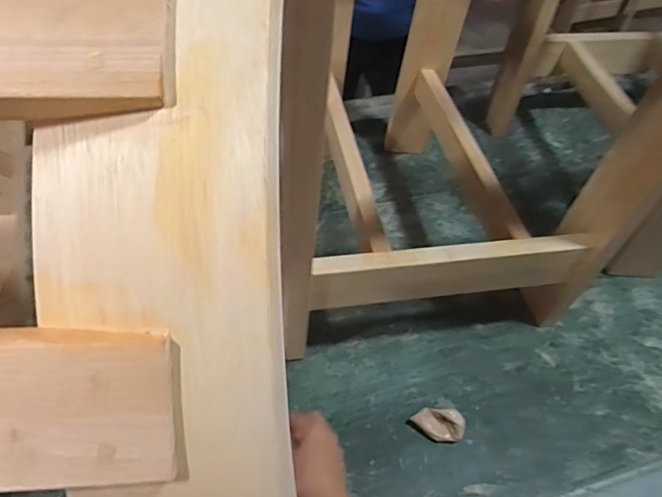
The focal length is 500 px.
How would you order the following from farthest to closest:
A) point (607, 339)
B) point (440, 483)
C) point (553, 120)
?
1. point (553, 120)
2. point (607, 339)
3. point (440, 483)

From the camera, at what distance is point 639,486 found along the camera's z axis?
2.269 ft

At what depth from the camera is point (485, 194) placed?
0.72m

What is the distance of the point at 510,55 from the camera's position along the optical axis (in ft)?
3.49

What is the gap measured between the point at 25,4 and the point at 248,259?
0.576 feet

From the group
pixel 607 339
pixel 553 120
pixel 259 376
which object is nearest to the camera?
pixel 259 376

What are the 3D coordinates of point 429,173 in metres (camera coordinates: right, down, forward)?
(0.207, -0.158, 1.049)

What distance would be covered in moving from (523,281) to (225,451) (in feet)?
1.94

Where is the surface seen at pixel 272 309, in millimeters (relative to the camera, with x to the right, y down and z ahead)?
(-31, 32, 261)

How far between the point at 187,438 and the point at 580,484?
0.64 meters

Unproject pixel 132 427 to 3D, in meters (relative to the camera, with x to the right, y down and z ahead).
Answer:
(-0.106, 0.095, 0.267)

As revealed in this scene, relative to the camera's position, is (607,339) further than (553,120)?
No

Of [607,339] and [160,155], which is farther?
[607,339]

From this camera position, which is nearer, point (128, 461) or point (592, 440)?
point (128, 461)

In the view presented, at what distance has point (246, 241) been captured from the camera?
256mm

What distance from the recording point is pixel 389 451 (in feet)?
2.25

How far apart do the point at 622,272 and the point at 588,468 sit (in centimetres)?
36.2

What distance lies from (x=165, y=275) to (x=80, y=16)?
14.2 cm

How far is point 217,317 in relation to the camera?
26.1 cm

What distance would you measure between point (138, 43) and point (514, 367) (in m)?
0.72

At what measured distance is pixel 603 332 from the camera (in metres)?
0.84

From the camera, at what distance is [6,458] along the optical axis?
0.26 meters

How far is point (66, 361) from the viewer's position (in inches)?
10.06
